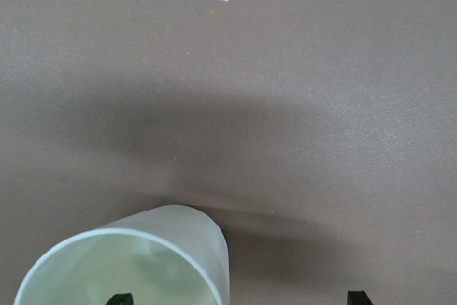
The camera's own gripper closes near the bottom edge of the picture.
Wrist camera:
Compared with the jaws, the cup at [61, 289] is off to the left.
